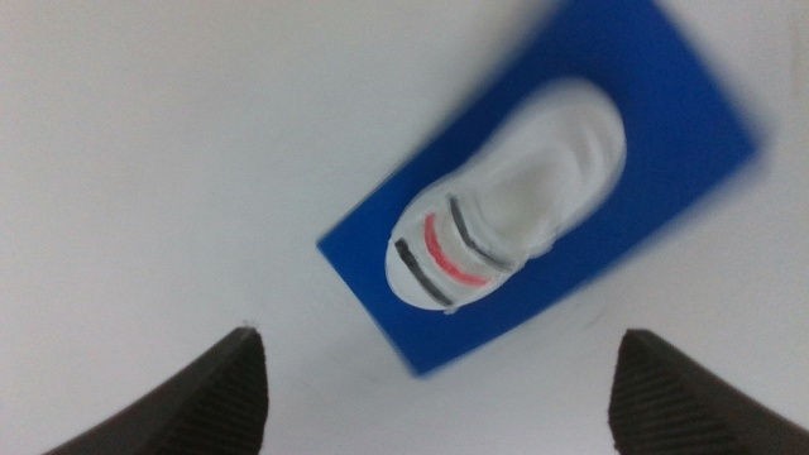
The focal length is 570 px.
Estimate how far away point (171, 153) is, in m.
0.330
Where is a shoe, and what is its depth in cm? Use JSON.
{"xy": [507, 207], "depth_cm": 23.0}
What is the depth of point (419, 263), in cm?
25.9
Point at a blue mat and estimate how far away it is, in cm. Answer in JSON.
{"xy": [689, 103], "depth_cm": 23.4}
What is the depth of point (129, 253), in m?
0.361
